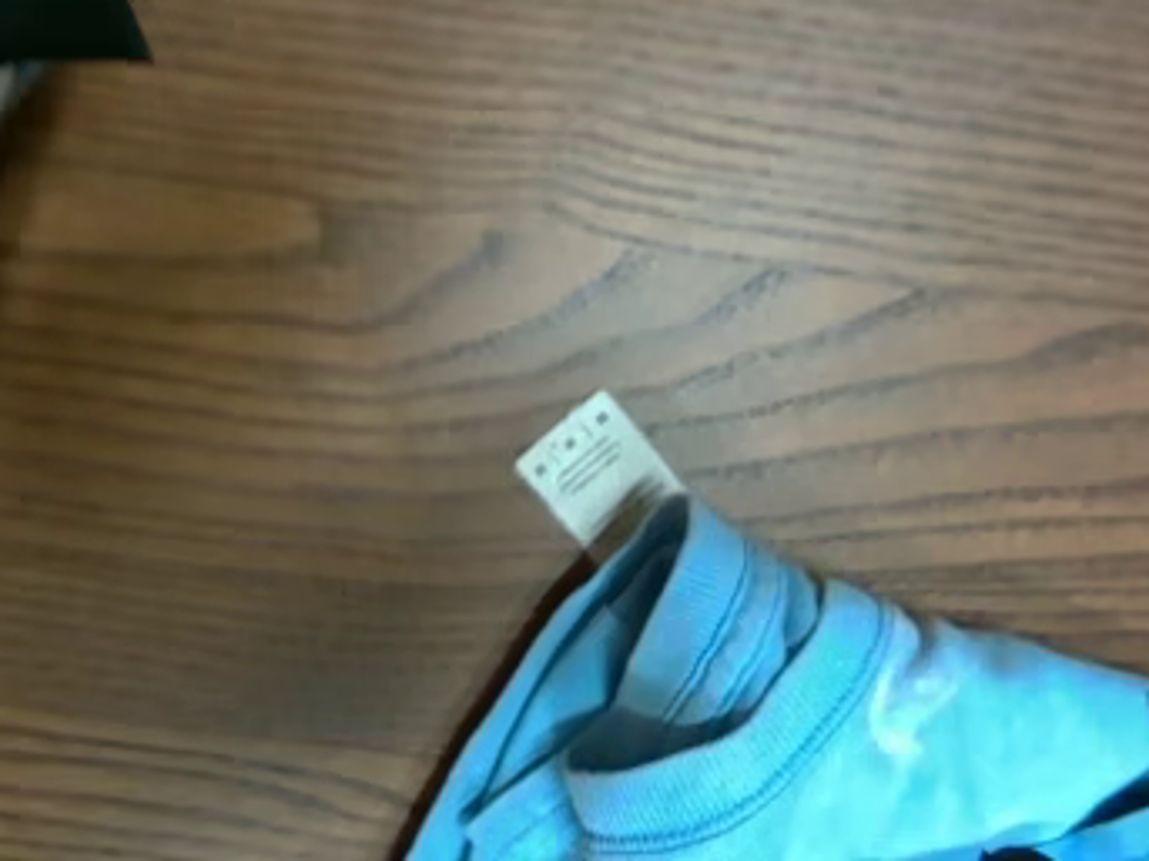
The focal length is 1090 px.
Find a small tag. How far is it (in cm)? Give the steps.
Pixel: (594, 467)
Edge pixels: (559, 426), (634, 521)
Size in pixels = sqrt((634 - 559)**2 + (521 - 426)**2) = 121 px
Actual size ~ 2.7 cm
Distance from the camera = focal length * actual size / size in pixels = 1090 * 2.7 / 121 = 24.3 cm
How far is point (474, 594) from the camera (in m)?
0.25
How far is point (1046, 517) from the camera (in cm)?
24.8
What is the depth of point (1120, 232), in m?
0.24
